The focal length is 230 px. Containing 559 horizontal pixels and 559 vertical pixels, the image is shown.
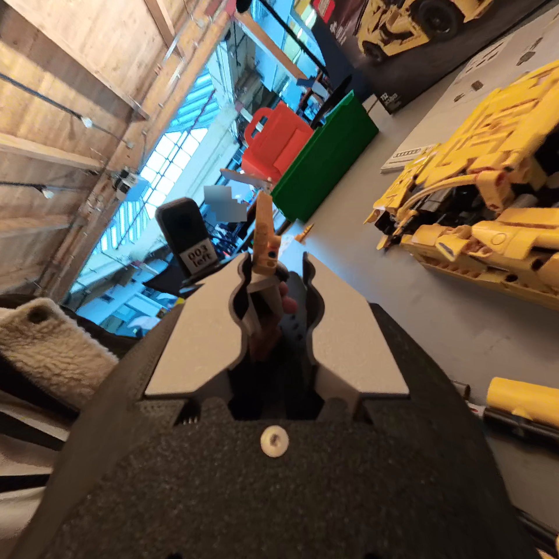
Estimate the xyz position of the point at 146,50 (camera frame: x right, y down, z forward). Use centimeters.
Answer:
(-209.9, -361.1, 370.3)

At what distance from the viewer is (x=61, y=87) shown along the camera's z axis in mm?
2929

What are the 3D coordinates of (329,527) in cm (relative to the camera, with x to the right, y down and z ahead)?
(0.8, 4.1, 3.9)

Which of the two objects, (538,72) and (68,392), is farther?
(68,392)

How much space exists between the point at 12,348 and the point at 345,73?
1.564m

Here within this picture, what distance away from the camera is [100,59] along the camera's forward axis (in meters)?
3.141

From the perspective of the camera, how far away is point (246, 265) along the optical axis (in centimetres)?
12.2

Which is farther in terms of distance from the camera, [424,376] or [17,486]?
[17,486]

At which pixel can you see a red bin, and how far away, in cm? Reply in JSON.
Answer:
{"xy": [275, 142], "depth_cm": 101.8}

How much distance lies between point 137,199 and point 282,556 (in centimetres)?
561.8

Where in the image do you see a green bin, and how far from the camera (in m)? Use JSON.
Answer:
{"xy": [323, 160], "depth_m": 0.537}

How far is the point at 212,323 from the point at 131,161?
5714 mm

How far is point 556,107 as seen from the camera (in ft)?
0.328

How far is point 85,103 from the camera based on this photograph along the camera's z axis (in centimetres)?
335.8

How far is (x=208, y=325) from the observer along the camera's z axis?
0.083m

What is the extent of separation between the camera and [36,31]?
93.09 inches

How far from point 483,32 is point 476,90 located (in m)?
0.130

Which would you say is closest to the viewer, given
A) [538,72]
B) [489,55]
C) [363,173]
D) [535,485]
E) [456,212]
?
[535,485]

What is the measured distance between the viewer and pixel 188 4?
3.811 meters
